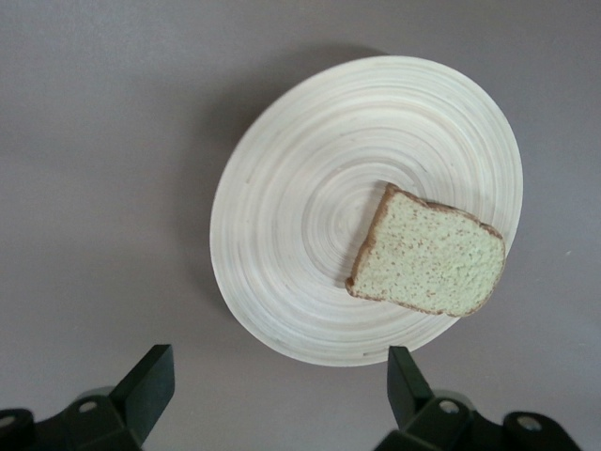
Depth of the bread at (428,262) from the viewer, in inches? 14.5 inches
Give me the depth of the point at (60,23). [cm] 25.4 centimetres
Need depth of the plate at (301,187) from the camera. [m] 0.332 metres
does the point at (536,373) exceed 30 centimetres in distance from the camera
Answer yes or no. yes
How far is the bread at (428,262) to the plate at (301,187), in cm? 15.1 centimetres
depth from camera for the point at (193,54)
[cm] 28.2 centimetres
